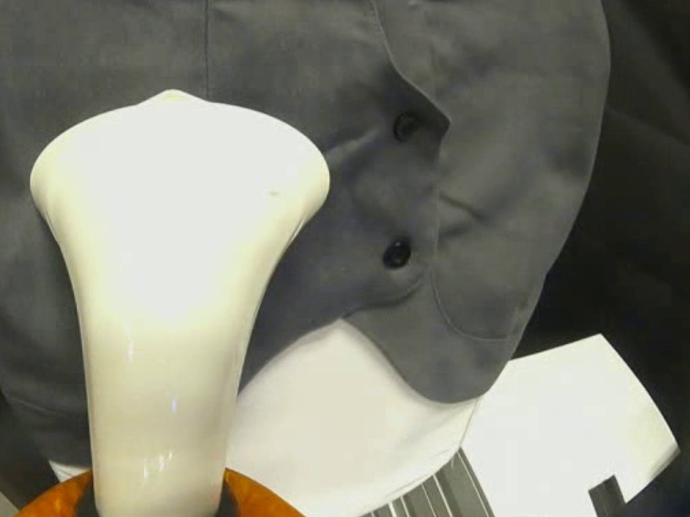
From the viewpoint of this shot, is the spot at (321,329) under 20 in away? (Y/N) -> Y
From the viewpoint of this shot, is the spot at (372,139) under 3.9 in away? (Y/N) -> N
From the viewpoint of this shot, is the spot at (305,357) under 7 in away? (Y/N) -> N
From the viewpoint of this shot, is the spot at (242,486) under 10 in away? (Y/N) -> Y
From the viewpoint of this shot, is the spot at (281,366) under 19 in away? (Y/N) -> Y
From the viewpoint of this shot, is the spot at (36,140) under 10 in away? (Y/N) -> Y
